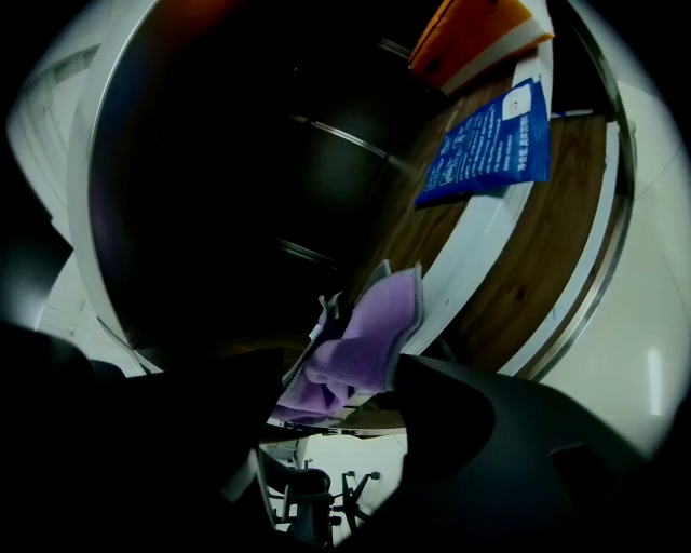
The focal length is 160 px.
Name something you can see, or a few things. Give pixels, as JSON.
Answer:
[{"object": "purple cloth", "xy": [366, 336]}, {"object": "blue packet", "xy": [492, 145]}]

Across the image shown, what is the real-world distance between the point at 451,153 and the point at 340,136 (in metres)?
0.395

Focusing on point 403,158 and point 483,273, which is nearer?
point 483,273

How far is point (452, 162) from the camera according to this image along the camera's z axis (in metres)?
0.097

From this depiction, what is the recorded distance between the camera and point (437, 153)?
125 mm

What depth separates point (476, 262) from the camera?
0.081 meters

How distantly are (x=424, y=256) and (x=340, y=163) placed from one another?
40.6cm

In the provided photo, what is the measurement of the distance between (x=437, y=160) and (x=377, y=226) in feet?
0.541

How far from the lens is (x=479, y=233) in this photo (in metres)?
0.079

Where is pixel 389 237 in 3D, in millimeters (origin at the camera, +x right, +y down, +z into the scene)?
(60, -51, 210)

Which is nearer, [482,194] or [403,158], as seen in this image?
[482,194]

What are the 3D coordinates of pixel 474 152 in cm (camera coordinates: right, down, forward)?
(8.5, -8.0, 7.5)

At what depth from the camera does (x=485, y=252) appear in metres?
0.077

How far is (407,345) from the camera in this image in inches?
4.31

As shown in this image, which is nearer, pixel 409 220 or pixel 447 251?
pixel 447 251

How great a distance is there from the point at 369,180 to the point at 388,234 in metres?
0.290

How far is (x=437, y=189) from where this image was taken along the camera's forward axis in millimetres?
111

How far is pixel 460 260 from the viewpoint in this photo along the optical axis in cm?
8.8
